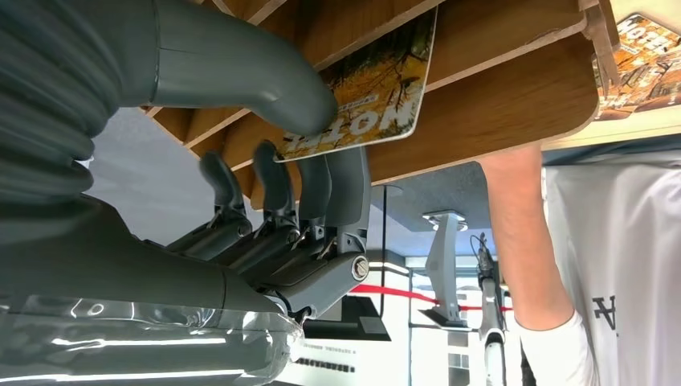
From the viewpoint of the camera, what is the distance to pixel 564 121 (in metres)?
0.116

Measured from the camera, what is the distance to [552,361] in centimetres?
49.4

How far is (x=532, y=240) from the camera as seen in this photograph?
426 millimetres

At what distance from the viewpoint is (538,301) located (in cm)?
46.5

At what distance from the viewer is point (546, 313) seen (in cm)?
47.0

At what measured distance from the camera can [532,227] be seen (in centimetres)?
41.8

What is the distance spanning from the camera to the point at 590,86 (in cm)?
11.2

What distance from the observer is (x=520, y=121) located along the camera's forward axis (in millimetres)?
127
